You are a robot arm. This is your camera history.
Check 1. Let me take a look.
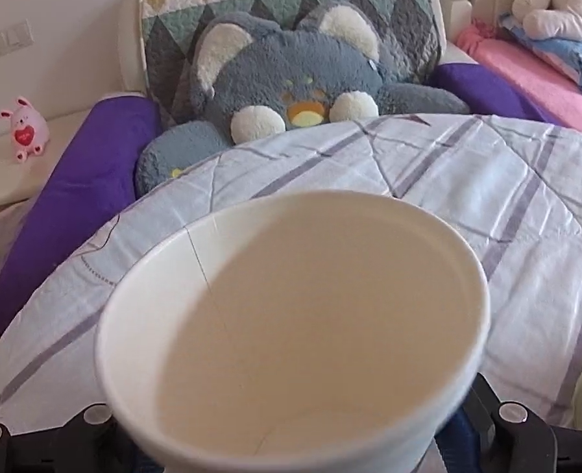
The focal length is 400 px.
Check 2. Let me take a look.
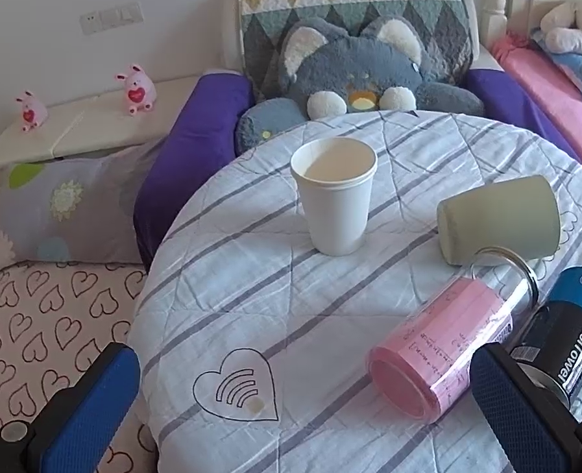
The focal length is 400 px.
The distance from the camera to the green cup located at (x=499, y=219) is 30cm.
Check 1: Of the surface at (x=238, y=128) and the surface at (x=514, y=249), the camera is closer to the surface at (x=514, y=249).
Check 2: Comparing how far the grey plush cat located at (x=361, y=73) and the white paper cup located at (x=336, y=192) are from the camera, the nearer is the white paper cup.
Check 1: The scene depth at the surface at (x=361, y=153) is 27cm.
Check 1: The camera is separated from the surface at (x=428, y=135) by 28cm.
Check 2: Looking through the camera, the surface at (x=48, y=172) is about 107cm away.
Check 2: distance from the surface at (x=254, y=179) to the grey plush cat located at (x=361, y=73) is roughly 62cm
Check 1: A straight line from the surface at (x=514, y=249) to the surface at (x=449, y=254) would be 14cm long.
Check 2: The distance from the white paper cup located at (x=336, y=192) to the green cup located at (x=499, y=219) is 14cm.
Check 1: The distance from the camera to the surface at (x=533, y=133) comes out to 27cm.
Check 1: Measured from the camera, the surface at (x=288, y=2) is 76cm away.
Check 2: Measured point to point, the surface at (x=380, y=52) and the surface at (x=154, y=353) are 90cm apart.
